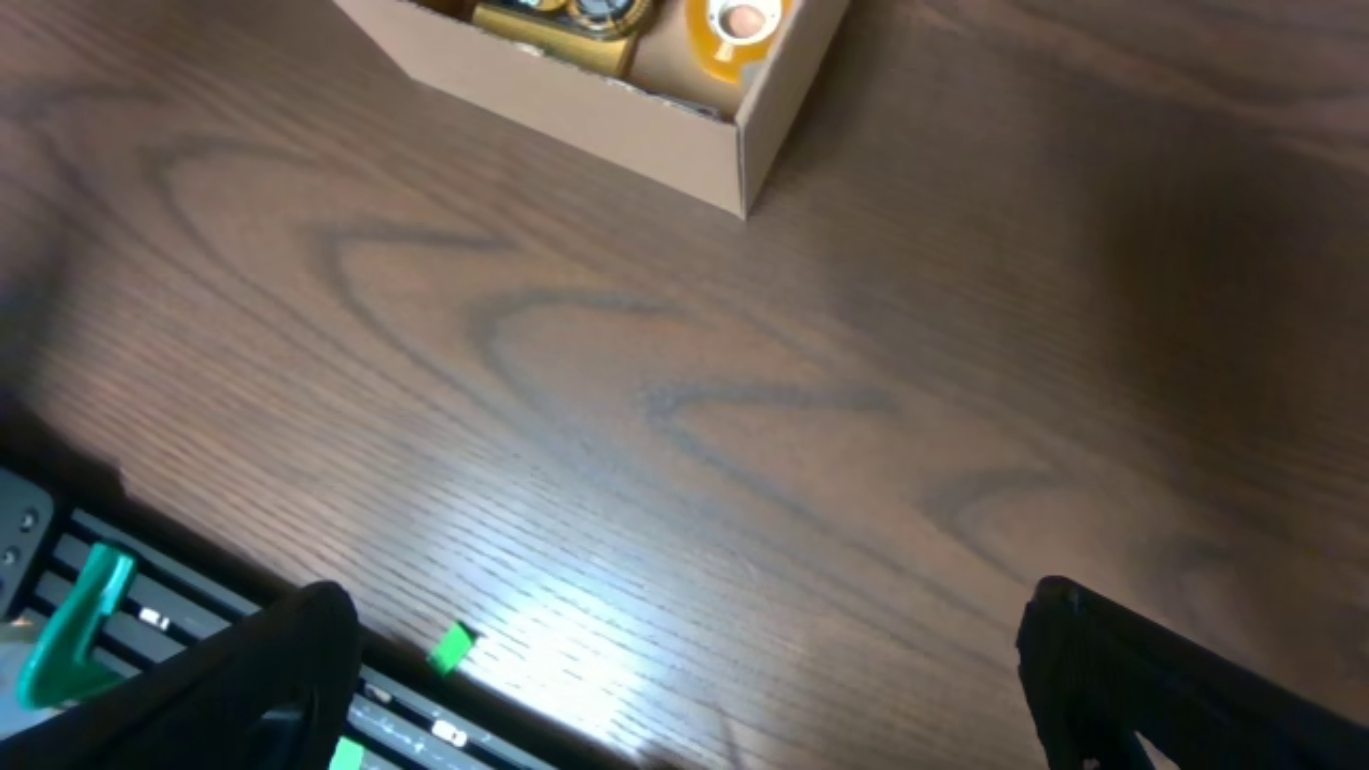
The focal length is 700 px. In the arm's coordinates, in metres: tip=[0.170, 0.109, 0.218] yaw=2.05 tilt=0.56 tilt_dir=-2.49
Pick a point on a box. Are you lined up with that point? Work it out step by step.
Box: pixel (700, 150)
Spot straight below the gripper: (733, 517)
Gap right in the image ≈ -0.010 m
Gap up in the image ≈ 0.145 m
Image right, in the arm's axes = (cos(yaw), sin(yaw)) = (cos(2.05), sin(2.05)) = (-0.461, 0.887)
Image up, in the arm's axes = (-sin(yaw), cos(yaw)) = (-0.887, -0.461)
Move = gap right * image right + gap up * image up = -0.010 * (-0.461, 0.887) + 0.145 * (-0.887, -0.461) = (-0.124, -0.076) m
New position = tip + move = (0.170, 0.109) + (-0.124, -0.076) = (0.046, 0.033) m
Length of the move = sqrt((-0.124)^2 + (-0.076)^2) = 0.145 m
Lined up (within 0.02 m)? 0.145 >= 0.02, so no
